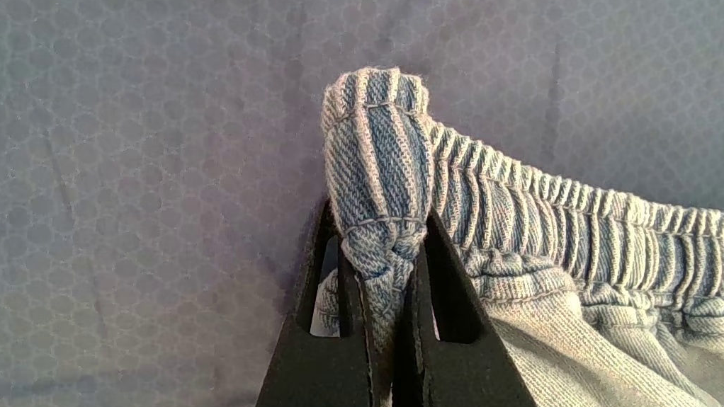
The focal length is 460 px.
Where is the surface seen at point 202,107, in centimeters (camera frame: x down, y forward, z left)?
(-3.7, 17.2, 6.1)

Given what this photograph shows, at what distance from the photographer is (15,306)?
5.99 inches

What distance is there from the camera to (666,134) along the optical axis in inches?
9.13

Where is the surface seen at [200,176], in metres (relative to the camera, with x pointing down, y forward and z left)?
(-0.010, 0.172, 0.062)

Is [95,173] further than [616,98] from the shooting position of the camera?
No

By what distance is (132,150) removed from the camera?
164 millimetres

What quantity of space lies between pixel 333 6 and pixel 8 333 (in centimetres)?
17.4

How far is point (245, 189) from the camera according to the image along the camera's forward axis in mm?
177

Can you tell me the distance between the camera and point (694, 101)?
236mm

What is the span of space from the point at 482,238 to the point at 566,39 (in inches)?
4.59

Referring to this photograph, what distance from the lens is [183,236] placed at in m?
0.170

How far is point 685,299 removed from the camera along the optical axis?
0.190 metres

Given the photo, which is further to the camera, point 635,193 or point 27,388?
point 635,193

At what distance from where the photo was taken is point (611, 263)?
18.1cm

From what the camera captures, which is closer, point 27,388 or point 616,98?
point 27,388

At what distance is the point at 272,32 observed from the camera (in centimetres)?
18.0

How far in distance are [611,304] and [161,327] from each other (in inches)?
6.77

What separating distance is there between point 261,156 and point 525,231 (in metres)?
0.102

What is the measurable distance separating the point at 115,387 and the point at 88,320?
0.090ft

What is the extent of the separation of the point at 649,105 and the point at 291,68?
0.173m

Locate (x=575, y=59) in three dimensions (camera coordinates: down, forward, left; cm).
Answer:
(-6.6, 21.9, -9.8)
